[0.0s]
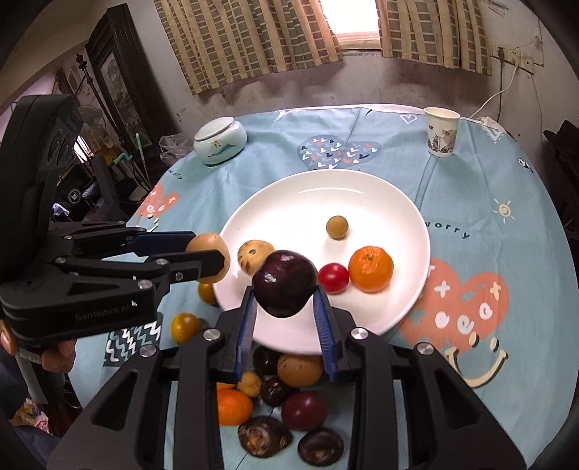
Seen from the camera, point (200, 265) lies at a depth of 13.0 cm.
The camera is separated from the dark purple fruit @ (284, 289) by 10.3 cm.
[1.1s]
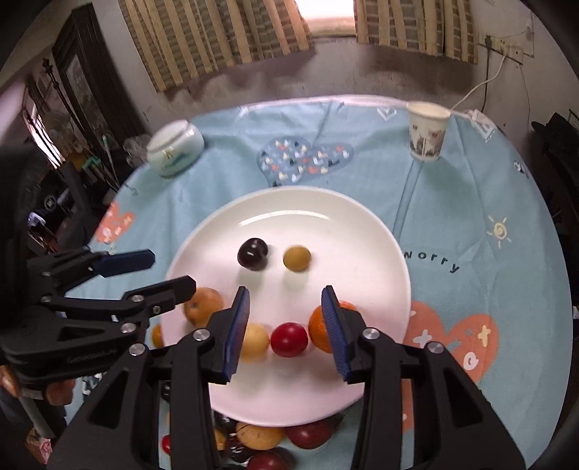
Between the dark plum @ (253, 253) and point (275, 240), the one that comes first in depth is the dark plum @ (253, 253).
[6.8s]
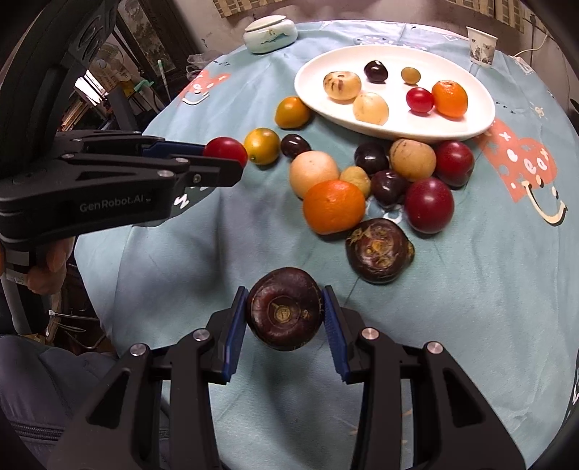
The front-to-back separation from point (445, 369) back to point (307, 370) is 8.0 cm.
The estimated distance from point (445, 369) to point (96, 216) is 13.2 cm.
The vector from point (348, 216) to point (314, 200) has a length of 2.4 cm.
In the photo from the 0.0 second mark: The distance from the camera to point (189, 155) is 58.6 cm.
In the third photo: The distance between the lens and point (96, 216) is 5.6 cm.
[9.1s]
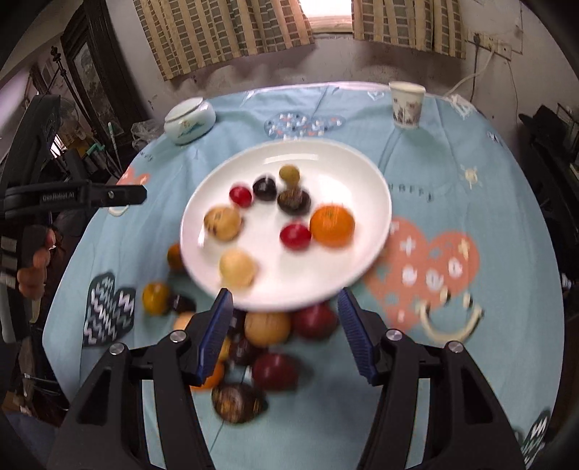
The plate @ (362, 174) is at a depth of 26.3 cm.
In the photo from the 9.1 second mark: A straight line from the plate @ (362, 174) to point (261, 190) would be 13.0 cm long.
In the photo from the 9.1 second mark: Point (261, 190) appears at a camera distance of 27.6 cm.
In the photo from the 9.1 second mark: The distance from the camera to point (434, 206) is 23.6 cm.
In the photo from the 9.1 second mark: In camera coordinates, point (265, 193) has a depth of 27.6 cm.
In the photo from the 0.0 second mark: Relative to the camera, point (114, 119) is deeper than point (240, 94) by 19.9 cm.
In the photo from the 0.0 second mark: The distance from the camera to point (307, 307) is 22.5 cm.
